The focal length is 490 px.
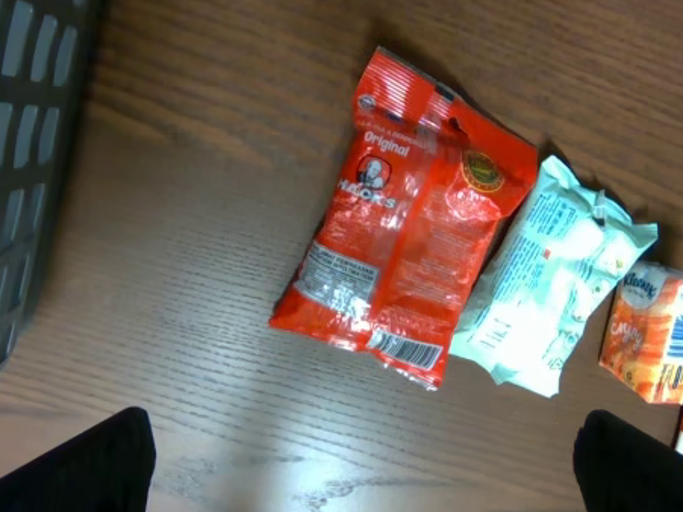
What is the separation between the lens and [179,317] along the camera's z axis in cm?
30.3

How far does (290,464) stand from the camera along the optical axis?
0.327 m

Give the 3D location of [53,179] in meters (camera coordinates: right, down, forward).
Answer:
(-0.149, -0.039, 0.259)

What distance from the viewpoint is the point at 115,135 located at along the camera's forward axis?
0.280 meters

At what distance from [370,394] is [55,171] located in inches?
8.69

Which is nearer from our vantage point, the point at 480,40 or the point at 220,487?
the point at 480,40

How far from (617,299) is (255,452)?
25.4cm

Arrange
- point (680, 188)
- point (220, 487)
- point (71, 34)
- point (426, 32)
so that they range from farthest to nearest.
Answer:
point (220, 487), point (680, 188), point (426, 32), point (71, 34)

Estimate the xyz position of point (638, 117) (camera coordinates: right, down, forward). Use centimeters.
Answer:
(17.9, -8.4, 28.9)

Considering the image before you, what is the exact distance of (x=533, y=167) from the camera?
278mm

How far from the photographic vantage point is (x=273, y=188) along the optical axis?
28.9 cm

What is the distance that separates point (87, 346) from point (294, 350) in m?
0.126

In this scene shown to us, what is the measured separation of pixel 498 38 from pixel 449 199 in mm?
100

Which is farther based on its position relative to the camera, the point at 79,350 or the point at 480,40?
the point at 79,350

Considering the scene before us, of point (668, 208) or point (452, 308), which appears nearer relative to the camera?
point (452, 308)

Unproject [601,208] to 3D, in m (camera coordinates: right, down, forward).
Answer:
(0.153, -0.028, 0.281)

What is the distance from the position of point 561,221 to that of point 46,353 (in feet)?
1.038

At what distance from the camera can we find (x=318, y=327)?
0.919 feet

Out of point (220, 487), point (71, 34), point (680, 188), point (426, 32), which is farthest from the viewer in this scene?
point (220, 487)

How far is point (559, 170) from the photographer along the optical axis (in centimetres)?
28.0

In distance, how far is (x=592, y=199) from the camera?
28.2 cm

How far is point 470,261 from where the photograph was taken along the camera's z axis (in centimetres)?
27.0
